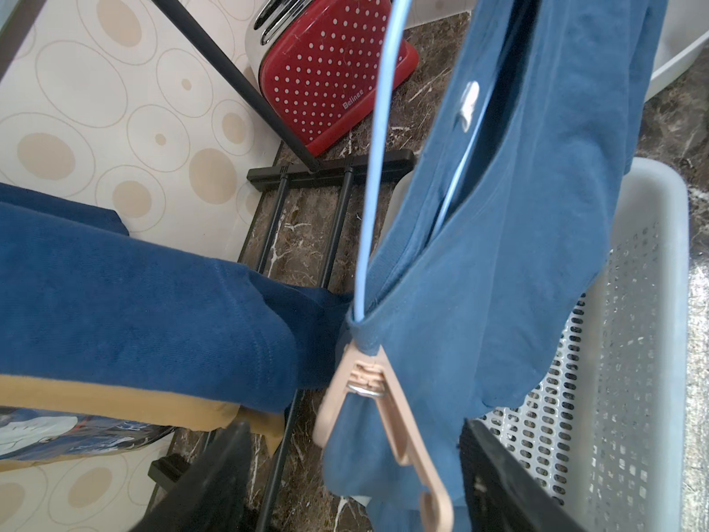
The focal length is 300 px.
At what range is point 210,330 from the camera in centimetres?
14.3

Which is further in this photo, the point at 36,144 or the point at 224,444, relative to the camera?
the point at 36,144

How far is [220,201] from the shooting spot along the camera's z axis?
2.109ft

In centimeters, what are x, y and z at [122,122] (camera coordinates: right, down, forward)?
(-37.5, -21.8, 48.3)

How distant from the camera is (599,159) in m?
0.188

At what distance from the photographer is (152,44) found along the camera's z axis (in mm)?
503

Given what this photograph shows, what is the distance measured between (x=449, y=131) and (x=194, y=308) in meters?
0.135

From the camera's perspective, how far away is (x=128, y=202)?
0.506m

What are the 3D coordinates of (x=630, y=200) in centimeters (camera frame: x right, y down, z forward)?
(25.9, -5.8, 27.6)

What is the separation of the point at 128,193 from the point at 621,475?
706mm

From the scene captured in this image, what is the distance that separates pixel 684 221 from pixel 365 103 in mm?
482

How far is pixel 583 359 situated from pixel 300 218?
1.605ft

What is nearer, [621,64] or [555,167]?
[621,64]

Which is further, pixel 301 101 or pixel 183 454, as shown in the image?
pixel 183 454

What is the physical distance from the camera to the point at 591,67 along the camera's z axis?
0.509 ft

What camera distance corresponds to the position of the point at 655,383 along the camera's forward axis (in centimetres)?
21.6

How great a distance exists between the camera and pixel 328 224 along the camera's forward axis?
55.8 cm
